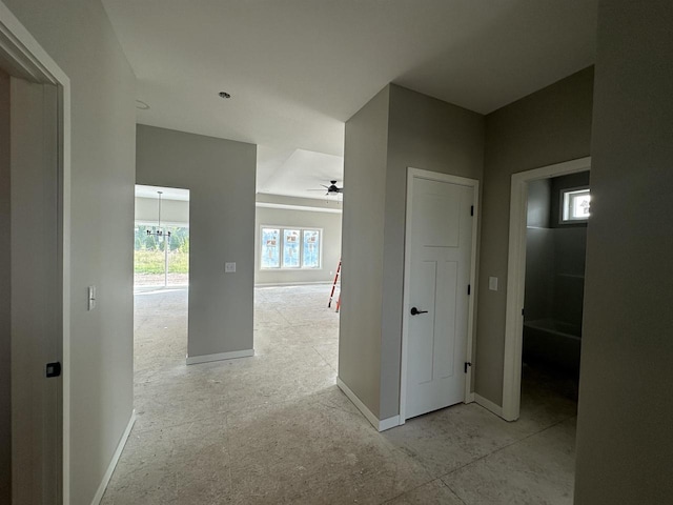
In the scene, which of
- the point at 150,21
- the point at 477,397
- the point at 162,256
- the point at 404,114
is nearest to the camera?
the point at 150,21

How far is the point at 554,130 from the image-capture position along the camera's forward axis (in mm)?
2090

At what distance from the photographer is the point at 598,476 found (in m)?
0.92

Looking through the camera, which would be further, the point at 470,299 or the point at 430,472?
the point at 470,299

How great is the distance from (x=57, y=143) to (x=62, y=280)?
1.84 ft

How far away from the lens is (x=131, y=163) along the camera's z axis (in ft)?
6.76

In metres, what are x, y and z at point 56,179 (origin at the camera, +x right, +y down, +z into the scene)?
(-1.14, -0.30, 1.08)

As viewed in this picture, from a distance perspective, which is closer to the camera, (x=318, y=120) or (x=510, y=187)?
(x=510, y=187)

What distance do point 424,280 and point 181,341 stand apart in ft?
11.9

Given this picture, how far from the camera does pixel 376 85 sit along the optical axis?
7.02ft

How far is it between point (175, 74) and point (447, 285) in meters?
2.85

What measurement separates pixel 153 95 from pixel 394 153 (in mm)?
2195

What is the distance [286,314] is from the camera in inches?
222

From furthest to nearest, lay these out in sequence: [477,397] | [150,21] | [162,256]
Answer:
[162,256]
[477,397]
[150,21]

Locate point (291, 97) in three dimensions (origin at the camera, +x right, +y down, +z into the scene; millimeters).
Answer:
(-393, -1366, 2342)

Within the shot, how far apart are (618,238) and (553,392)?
2747mm

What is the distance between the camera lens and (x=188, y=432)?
2.07m

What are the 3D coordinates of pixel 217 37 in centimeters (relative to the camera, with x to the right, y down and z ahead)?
(-75, -136, 168)

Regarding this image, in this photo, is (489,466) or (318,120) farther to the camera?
(318,120)

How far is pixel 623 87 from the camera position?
90cm

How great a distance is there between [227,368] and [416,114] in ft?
10.9

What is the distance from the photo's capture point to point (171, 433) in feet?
6.74

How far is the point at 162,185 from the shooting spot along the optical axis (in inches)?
120
